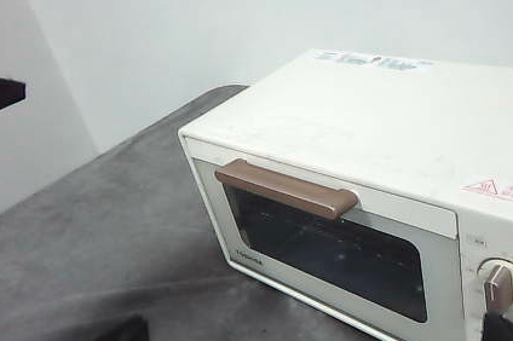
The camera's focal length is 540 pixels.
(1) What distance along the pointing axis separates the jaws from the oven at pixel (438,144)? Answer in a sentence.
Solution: The approach-axis offset between the TCP and the oven at pixel (438,144) is 28.3 cm.
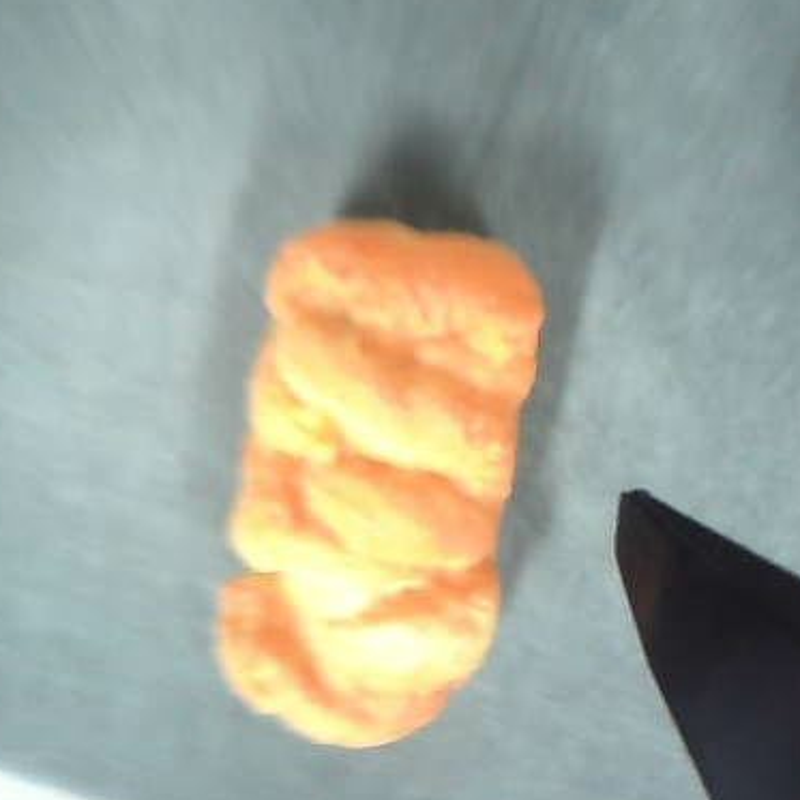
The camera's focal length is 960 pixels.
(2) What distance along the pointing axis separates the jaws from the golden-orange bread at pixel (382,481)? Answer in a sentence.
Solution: The approach-axis offset between the TCP and the golden-orange bread at pixel (382,481) is 5.5 cm.
